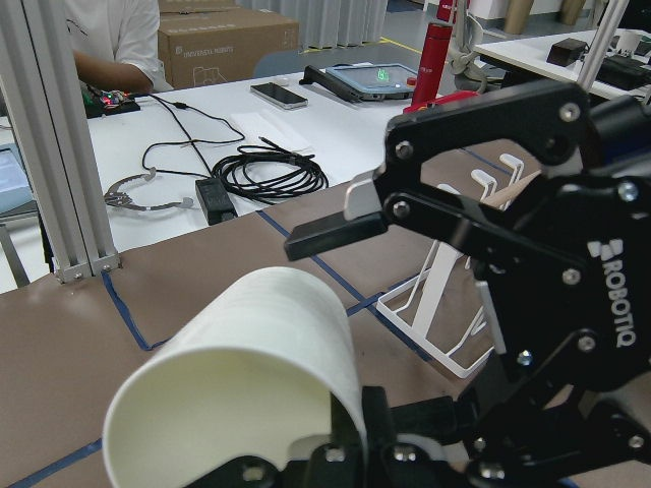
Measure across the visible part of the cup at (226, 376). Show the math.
True size ≈ 7.6 cm
Opposite edges: (114, 397), (353, 354)
Apparent size = √((353 - 114)² + (397 - 354)²) = 243 px
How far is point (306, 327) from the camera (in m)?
0.149
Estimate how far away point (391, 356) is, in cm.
51.9
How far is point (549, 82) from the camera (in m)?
0.153
